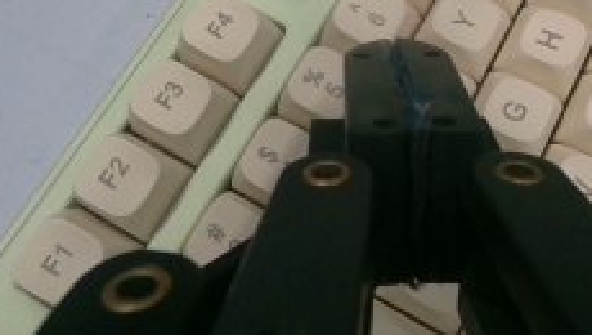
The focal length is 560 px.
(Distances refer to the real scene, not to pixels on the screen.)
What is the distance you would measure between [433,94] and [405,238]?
0.024 metres

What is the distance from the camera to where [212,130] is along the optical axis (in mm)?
122

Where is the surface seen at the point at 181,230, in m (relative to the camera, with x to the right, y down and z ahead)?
(-0.023, 0.013, 0.119)

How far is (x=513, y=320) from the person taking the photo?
7.4 cm

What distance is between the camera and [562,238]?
63mm

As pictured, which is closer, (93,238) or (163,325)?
(163,325)

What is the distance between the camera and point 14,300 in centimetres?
12.3

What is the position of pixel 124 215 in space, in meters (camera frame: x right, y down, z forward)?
(-0.033, 0.009, 0.115)

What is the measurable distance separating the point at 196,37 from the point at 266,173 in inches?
1.33

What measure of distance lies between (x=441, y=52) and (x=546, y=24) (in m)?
0.033

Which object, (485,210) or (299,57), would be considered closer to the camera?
(485,210)

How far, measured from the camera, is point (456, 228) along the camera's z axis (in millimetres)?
85

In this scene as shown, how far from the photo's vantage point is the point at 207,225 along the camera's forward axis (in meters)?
0.113

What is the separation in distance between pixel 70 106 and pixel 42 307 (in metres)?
0.069

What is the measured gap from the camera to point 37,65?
0.177m

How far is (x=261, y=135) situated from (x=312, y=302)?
62 millimetres

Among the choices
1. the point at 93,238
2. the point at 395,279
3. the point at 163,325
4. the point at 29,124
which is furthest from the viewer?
the point at 29,124

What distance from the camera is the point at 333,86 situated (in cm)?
11.7

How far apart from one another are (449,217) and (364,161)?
1.6 centimetres

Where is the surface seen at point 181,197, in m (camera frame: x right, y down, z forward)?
(-0.024, 0.006, 0.122)

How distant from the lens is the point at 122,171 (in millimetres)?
117

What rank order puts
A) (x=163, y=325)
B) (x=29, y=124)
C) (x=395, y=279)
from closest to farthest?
(x=163, y=325) → (x=395, y=279) → (x=29, y=124)

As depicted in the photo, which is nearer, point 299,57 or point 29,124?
point 299,57
